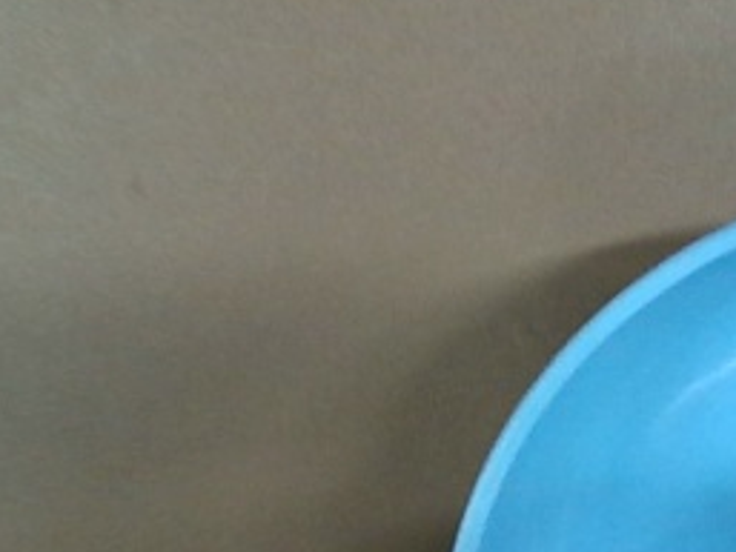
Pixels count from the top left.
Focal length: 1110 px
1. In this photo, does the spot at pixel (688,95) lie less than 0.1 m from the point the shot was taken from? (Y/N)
N
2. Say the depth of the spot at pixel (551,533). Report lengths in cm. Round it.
19
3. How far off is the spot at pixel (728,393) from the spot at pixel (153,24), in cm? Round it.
12
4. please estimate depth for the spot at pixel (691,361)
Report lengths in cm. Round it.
19
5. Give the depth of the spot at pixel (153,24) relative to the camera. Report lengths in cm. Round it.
20
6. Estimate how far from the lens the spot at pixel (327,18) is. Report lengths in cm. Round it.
19
